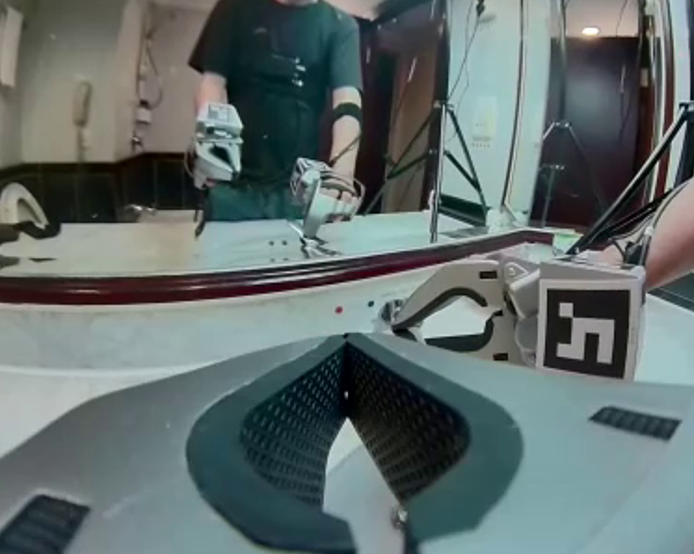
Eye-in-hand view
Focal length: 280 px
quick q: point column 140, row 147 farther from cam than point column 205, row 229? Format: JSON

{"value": true}

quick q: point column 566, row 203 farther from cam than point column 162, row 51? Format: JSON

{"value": false}

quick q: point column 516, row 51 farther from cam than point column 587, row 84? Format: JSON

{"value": true}

